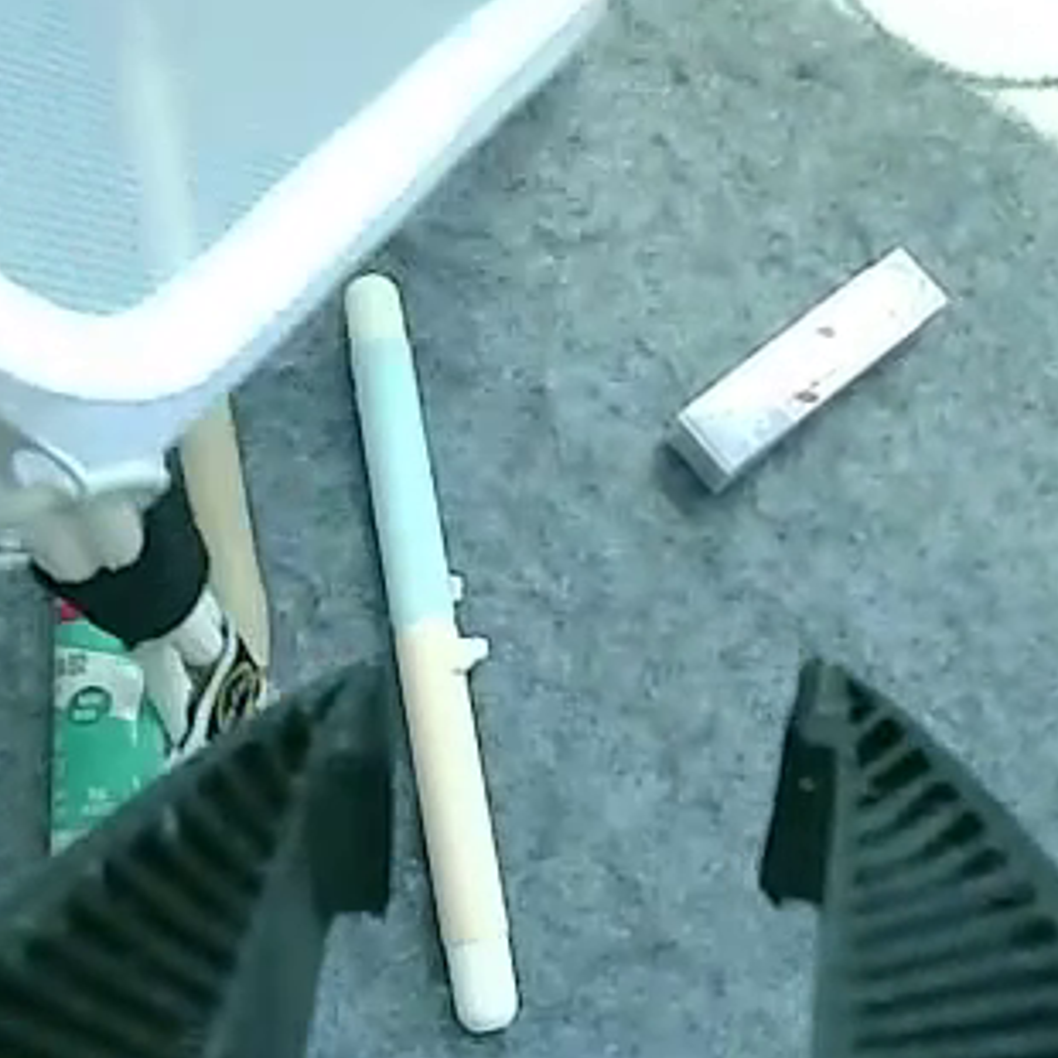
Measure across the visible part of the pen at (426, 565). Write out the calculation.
Actual size ≈ 14.0 cm
Edges: (382, 279), (499, 1027)
Apparent size = √((499 - 382)² + (1027 - 279)²) = 757 px
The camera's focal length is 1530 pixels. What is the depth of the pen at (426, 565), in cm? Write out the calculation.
Distance = focal length · actual size / apparent size = 1530 · 14.0 / 757 = 28.3 cm
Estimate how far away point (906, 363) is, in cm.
31.9
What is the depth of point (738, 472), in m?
0.298
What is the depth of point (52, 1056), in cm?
8.5
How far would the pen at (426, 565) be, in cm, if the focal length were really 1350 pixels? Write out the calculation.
Distance = focal length · actual size / apparent size = 1350 · 14.0 / 757 = 25.0 cm
